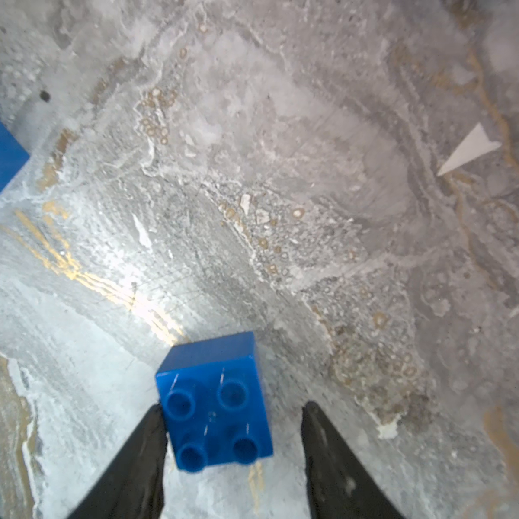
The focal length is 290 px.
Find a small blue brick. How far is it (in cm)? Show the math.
Pixel: (207, 381)
Edge pixels: (164, 412), (262, 395)
Size in the image = √((262 − 164)² + (412 − 395)²) = 99 px
Physical size ≈ 2.9 cm
Depth = focal length × physical size ÷ size in the image = 290 × 2.9 ÷ 99 = 8.5 cm
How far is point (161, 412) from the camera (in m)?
0.089
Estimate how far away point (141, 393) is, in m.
0.112
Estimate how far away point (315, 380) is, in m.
0.108
